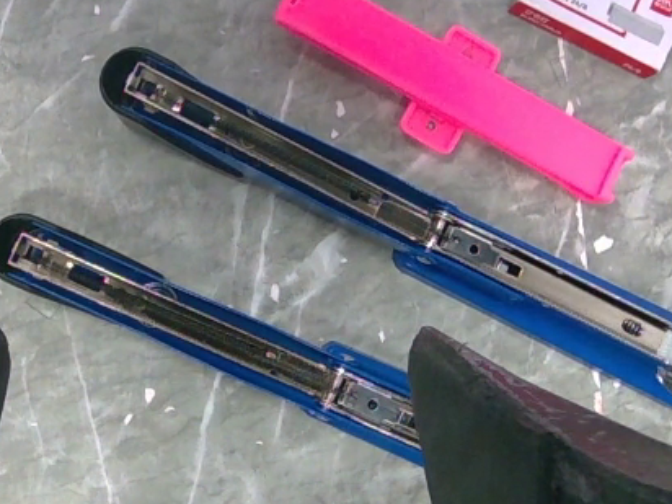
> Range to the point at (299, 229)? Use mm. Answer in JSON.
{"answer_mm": 298}
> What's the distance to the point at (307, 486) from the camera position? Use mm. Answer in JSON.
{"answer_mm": 296}
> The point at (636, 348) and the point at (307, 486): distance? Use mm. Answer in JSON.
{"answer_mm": 145}
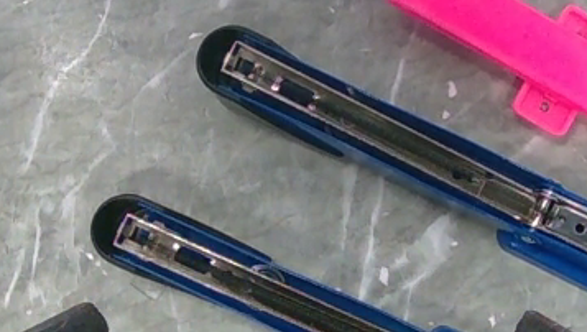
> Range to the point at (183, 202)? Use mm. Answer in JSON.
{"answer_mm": 294}
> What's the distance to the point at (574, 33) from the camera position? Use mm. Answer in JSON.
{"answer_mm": 280}
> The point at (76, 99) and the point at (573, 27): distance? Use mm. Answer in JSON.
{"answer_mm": 205}
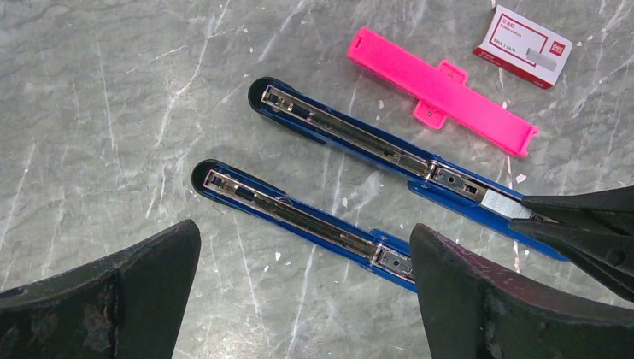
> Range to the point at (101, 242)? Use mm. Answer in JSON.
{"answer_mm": 283}
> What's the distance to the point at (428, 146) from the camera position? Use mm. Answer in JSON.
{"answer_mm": 294}
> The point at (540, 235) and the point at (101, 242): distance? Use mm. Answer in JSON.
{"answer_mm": 311}
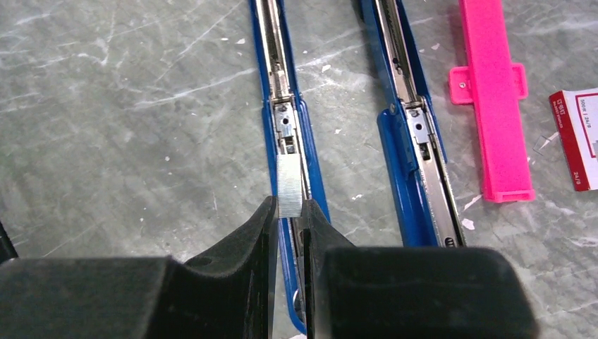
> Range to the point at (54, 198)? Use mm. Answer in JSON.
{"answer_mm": 211}
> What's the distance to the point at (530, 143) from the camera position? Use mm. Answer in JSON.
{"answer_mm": 208}
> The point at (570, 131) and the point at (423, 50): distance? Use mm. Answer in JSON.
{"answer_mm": 110}
